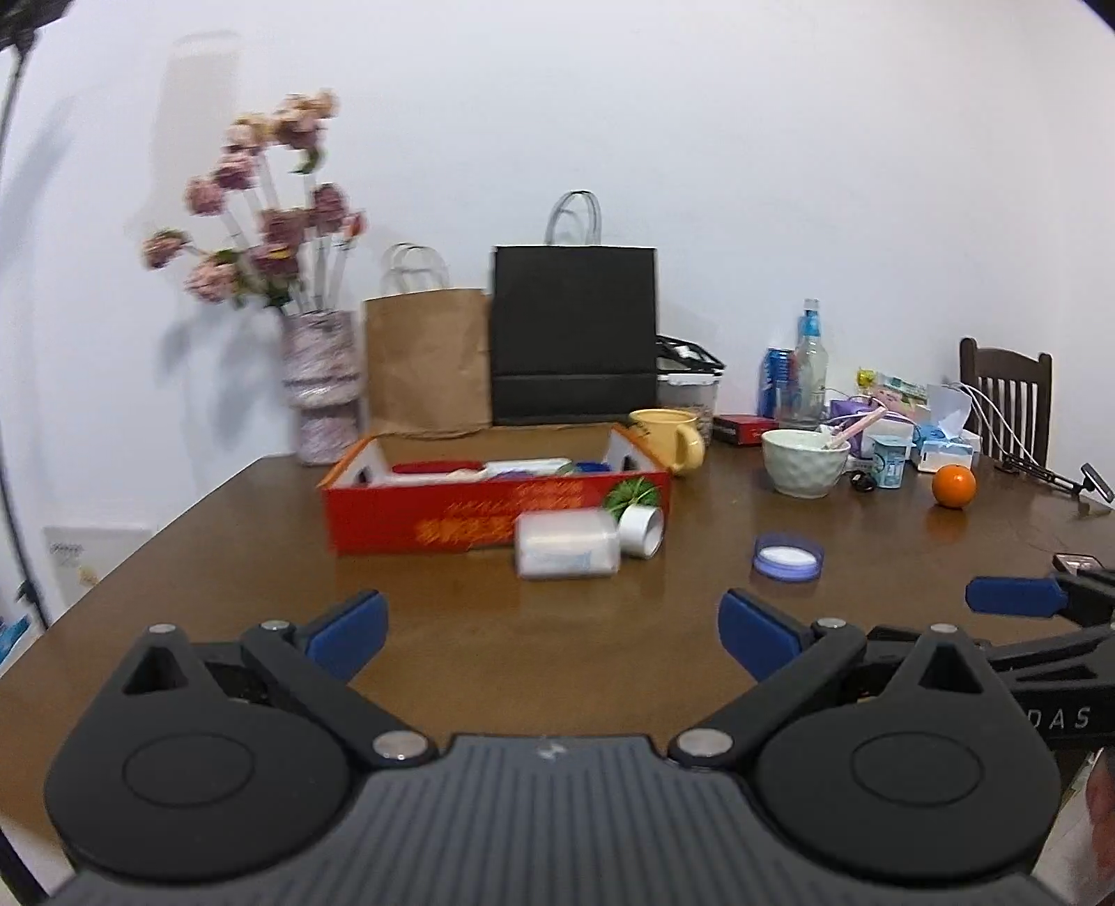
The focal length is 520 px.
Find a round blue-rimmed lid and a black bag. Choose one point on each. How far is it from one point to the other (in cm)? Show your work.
Round blue-rimmed lid: pixel (788, 556), depth ≈ 42.1 cm
Black bag: pixel (572, 335), depth ≈ 76.3 cm
Offset in the image plane ≈ 32.8 cm
Depth offset = 76.3 − 42.1 = 34.2 cm
Straight-line distance = √(offset in the image plane² + depth offset²) = √(32.8² + 34.2²) = 47.4 cm
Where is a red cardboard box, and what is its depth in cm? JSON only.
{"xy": [487, 509], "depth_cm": 46.2}
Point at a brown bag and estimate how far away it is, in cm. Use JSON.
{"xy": [426, 370], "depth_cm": 79.0}
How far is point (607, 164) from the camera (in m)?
0.789
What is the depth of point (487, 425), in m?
0.803
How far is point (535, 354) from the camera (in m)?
0.765
